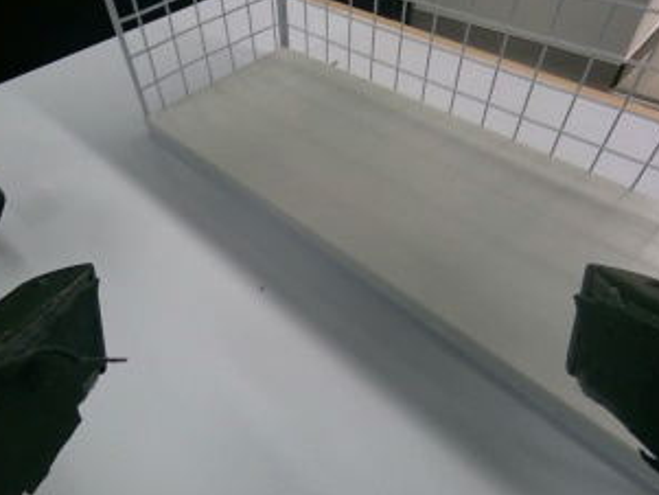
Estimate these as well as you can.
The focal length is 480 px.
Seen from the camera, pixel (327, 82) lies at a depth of 0.390m.
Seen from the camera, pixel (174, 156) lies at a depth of 0.356m.
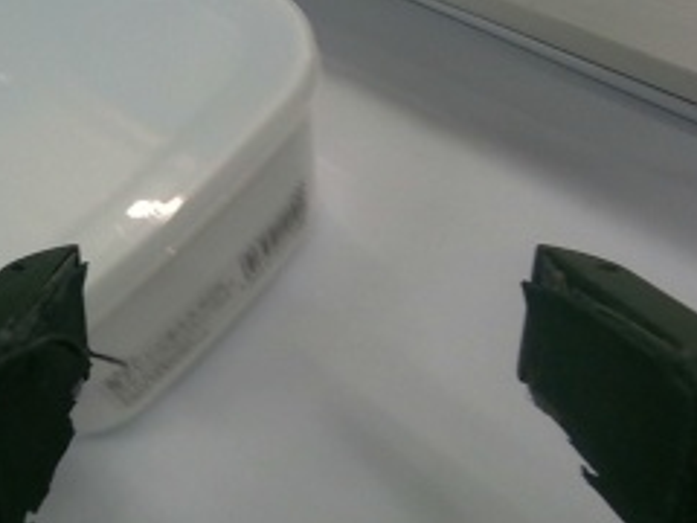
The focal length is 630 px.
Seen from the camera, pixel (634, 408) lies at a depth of 0.077m.
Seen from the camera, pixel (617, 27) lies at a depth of 0.203m.
